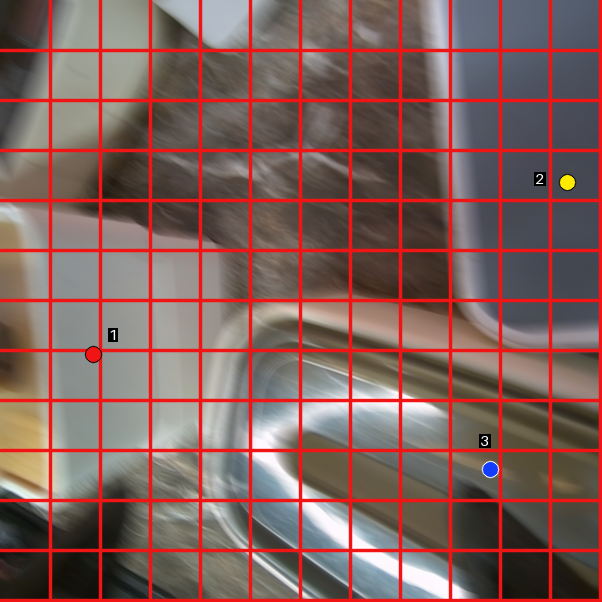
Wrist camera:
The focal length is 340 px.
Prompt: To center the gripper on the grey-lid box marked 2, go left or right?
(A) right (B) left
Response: A

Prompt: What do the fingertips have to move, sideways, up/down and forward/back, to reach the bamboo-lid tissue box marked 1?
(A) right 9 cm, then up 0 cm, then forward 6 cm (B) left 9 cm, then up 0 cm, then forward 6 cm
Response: B

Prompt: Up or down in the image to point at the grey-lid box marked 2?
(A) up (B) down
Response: A

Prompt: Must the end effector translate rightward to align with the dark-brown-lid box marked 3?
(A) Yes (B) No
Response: A

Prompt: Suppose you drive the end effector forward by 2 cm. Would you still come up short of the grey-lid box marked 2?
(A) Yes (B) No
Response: A

